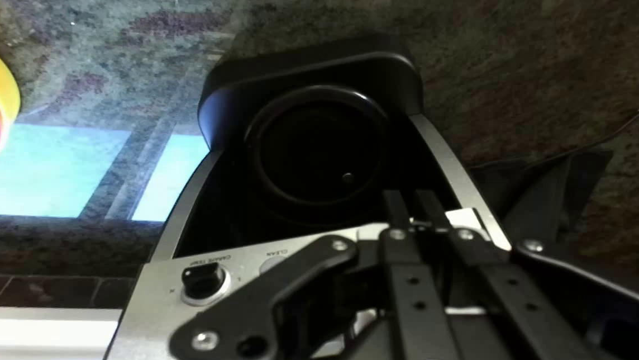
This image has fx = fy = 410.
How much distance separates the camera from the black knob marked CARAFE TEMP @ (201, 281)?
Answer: 19 centimeters
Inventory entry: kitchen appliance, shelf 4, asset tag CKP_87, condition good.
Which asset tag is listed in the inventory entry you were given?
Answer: The asset tag listed is CKP_87.
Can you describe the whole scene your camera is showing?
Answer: I'm looking down at a black and silver coffee maker on a dark, mottled stone-like countertop, with a round black plate in its base and a control panel at the front. My dark gripper reaches in from the bottom of the view, and bright light is reflected on the glossy counter at the left. Part of something yellow shows at the left edge.
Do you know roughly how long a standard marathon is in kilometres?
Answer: A standard marathon is about 42.2 kilometres long.
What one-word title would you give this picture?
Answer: Countertop
